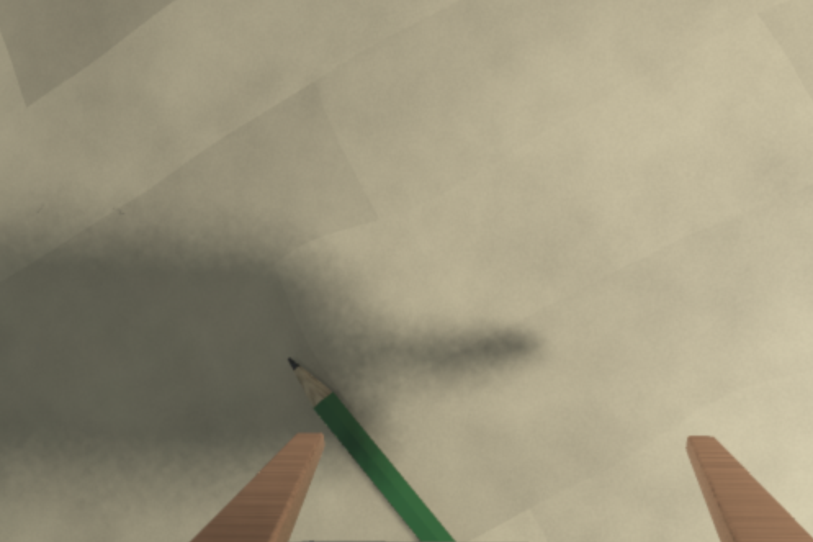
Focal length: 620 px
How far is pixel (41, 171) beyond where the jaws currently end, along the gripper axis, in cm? About 10.1 cm.
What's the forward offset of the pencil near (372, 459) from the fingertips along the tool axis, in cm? About 3.9 cm.
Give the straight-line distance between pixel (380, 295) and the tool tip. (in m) About 0.080 m.
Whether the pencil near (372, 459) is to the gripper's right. No.
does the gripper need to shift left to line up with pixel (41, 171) Yes.
